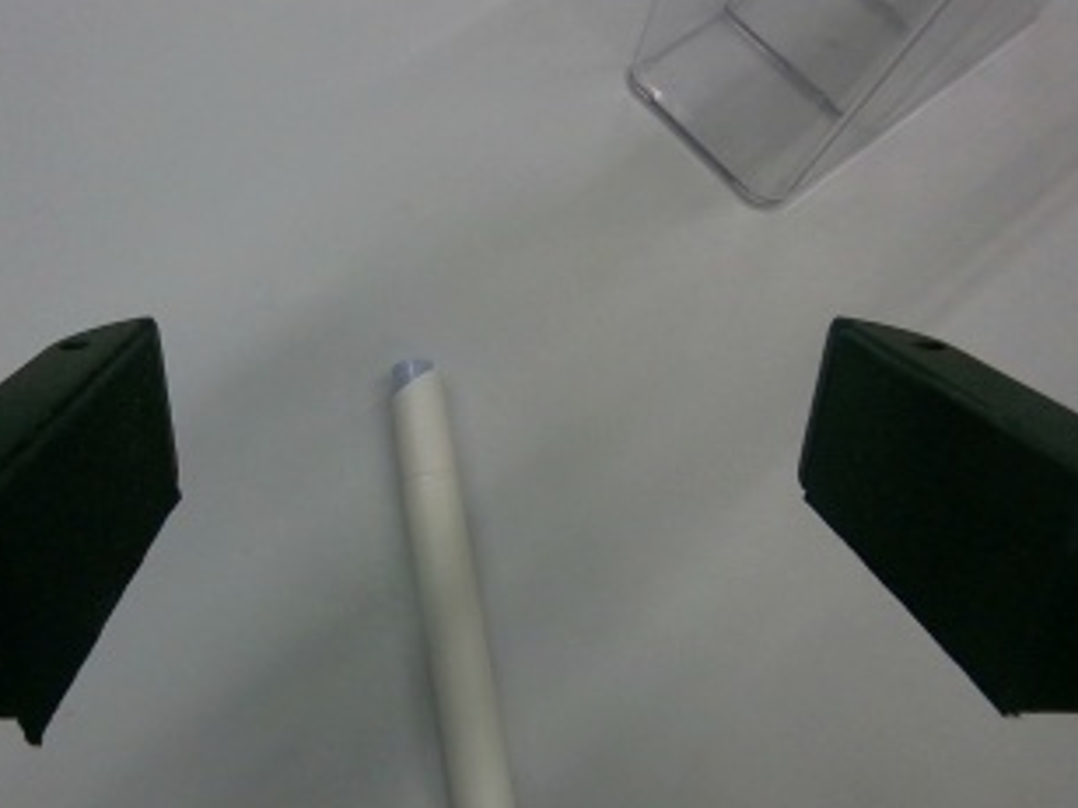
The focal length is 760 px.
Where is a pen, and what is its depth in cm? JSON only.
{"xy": [446, 575], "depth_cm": 16.7}
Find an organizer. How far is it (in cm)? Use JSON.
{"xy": [792, 75], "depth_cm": 21.8}
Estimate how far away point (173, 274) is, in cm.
20.2
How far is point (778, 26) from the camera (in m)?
0.208
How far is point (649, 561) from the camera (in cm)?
17.9
